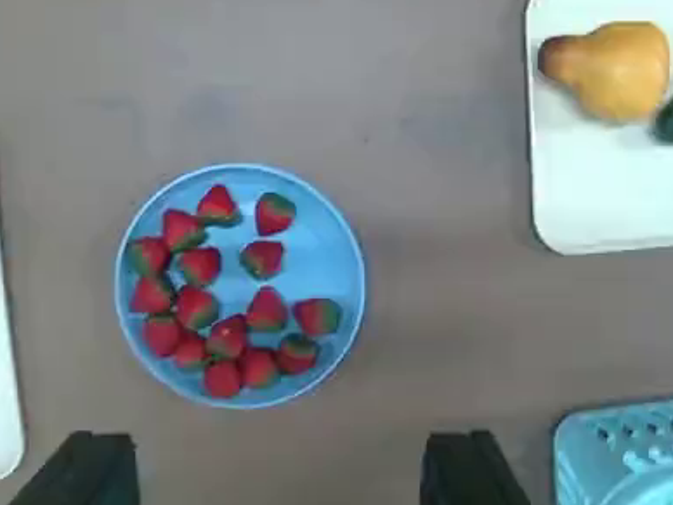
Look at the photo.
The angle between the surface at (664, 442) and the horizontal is 88°.
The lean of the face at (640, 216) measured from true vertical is 90°.
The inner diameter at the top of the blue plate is 18.9 centimeters.
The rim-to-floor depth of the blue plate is 2.3 centimeters.
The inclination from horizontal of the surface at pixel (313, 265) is 4°.
